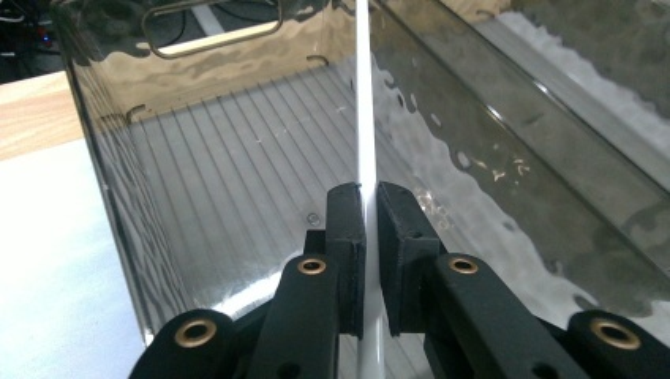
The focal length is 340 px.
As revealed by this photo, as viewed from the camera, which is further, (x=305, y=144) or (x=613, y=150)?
(x=305, y=144)

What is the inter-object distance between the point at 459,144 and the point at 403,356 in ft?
0.352

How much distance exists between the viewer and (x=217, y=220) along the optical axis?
188 millimetres

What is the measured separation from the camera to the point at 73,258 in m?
0.172

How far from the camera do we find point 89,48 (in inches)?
7.11

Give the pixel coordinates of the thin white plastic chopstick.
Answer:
(364,95)

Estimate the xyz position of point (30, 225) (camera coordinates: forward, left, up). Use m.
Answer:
(0.179, 0.160, -0.019)

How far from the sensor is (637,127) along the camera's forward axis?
262mm

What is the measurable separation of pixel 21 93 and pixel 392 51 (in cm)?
24.9

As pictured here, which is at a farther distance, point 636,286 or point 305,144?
point 305,144

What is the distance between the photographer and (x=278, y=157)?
0.704ft

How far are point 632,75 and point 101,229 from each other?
38.1 centimetres

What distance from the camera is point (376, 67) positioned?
21.2 cm

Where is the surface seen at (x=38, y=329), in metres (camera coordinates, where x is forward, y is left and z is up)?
(0.154, 0.134, -0.064)

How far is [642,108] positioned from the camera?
0.856 feet

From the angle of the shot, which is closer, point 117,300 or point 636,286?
point 636,286

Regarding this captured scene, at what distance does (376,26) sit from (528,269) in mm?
153

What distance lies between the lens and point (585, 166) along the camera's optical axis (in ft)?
0.514
